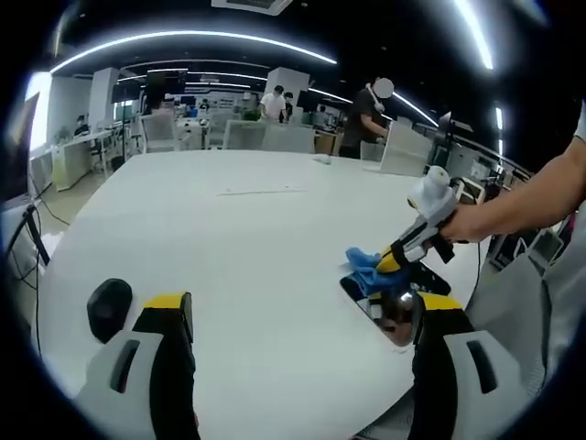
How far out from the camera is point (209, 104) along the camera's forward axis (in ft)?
15.894

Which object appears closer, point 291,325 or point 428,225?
point 291,325

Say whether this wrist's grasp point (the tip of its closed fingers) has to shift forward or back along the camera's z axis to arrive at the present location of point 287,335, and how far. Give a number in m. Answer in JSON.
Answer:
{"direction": "forward", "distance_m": 0.099}

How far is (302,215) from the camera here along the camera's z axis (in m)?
0.526

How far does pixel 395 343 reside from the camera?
216 mm

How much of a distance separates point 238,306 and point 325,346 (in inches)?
5.28

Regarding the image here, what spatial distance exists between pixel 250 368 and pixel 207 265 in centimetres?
19.3

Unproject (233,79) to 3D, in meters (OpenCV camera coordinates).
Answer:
(-2.095, -4.270, 4.727)

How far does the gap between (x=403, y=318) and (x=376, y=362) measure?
0.097 metres

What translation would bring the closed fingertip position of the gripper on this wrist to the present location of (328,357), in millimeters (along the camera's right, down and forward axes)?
(38, 132, 75)

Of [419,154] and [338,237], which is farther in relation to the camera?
[419,154]

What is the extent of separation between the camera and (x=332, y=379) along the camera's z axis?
6.72 inches

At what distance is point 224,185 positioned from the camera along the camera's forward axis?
624mm

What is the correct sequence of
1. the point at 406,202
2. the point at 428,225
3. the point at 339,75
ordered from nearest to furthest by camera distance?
the point at 428,225, the point at 406,202, the point at 339,75

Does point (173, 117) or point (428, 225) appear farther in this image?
point (173, 117)

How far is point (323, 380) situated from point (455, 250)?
0.598 m

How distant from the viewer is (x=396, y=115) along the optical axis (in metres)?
5.019

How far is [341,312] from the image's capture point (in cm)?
26.8

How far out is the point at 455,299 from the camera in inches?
11.73

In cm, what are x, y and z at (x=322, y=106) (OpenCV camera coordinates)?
(68.5, -336.3, 532.1)

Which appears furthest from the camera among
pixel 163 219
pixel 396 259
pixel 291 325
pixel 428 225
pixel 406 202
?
pixel 406 202

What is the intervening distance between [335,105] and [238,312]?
6.360 m

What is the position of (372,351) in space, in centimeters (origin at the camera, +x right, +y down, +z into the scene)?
(10.0, 18.9, 20.8)

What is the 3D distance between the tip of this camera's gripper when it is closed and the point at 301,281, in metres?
0.202

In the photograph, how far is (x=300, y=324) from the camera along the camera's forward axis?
0.795ft

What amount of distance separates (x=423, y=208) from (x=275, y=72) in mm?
6097

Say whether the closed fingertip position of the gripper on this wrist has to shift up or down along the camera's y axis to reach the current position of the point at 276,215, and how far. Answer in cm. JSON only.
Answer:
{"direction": "up", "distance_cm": 4.9}
